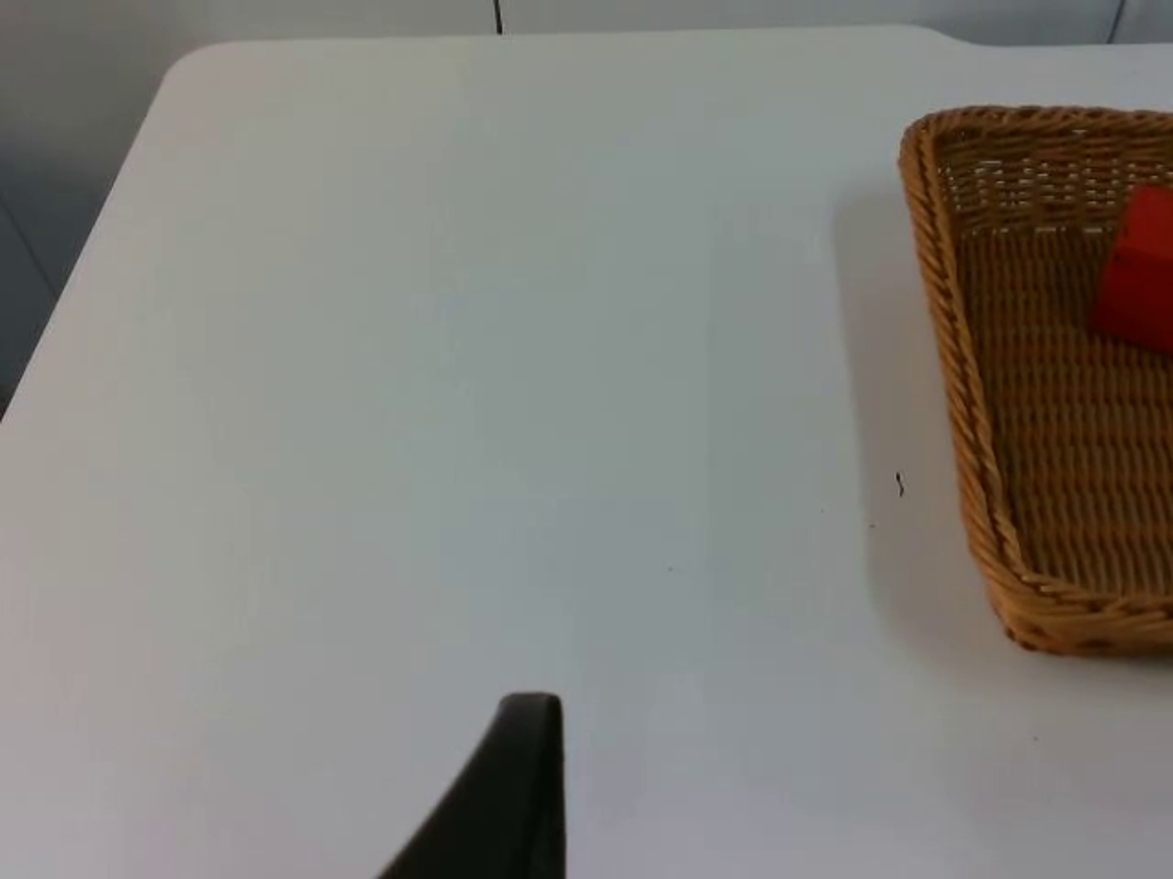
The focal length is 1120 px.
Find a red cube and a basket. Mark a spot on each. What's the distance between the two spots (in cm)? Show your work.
Red cube: pixel (1133, 306), depth ≈ 51.2 cm
Basket: pixel (1016, 191), depth ≈ 58.4 cm
Difference across the image ≈ 7.4 cm
Depth difference = 58.4 - 51.2 = 7.2 cm
Total distance = √(difference across the image² + depth difference²) = √(7.4² + 7.2²) = 10.3 cm
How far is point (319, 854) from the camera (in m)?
0.412
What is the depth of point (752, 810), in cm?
41.3
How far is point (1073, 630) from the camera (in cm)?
40.9
